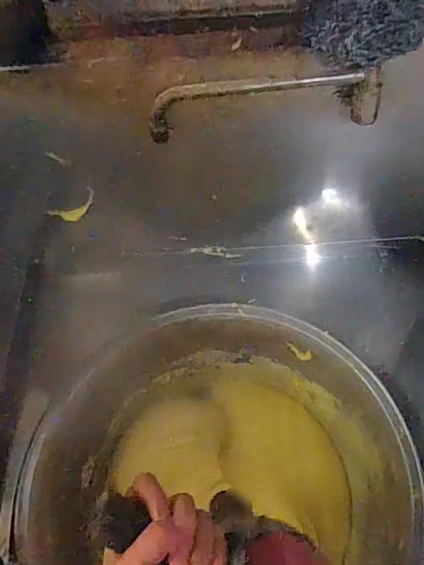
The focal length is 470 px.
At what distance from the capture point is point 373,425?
0.65 meters

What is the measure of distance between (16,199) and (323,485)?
2.193ft

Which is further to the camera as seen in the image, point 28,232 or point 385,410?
point 28,232

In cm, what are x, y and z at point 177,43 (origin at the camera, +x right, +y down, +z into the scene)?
(-3.5, -25.3, 50.8)

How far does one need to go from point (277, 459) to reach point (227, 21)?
1.951 ft

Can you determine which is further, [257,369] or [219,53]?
[257,369]

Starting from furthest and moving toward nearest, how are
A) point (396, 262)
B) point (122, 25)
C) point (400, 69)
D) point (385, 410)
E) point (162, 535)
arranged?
point (396, 262)
point (400, 69)
point (385, 410)
point (122, 25)
point (162, 535)

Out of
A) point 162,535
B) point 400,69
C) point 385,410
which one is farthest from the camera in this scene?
point 400,69

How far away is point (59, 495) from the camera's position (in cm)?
64.2

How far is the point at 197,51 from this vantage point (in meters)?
0.52

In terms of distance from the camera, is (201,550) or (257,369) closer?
(201,550)

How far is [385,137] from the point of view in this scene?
2.413ft

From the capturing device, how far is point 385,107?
28.35 inches

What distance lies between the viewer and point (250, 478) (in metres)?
0.71

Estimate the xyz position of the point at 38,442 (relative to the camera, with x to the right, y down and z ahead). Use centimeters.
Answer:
(-23.4, 21.8, 64.4)

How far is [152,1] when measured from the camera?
1.508 feet

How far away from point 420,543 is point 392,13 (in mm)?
593

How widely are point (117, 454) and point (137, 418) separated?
6.4 cm

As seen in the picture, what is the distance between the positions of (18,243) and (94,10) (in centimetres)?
43.6

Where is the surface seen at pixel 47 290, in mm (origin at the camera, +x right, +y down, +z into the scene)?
(-282, 15, 827)

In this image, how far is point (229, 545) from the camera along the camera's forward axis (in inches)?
13.88

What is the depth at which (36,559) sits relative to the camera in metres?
0.58

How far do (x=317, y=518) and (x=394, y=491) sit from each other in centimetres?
14.5
